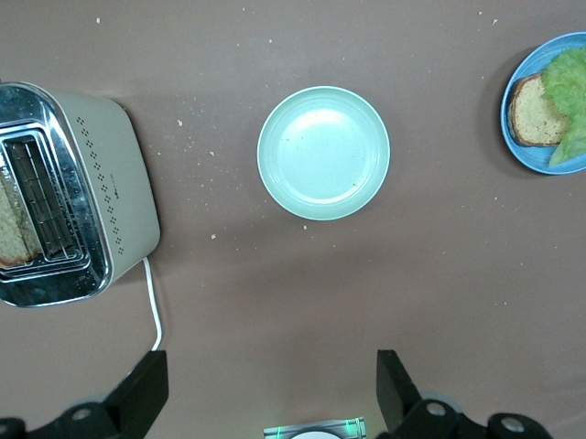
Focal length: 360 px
(1) Would the horizontal pixel coordinate of the centre be smaller than that of the toaster?
Solution: No.
(2) Suppose a grasp at the current spot misses the toaster. Seen from the camera, which side of the empty grasp is the toaster on, left or right?
Solution: Left.
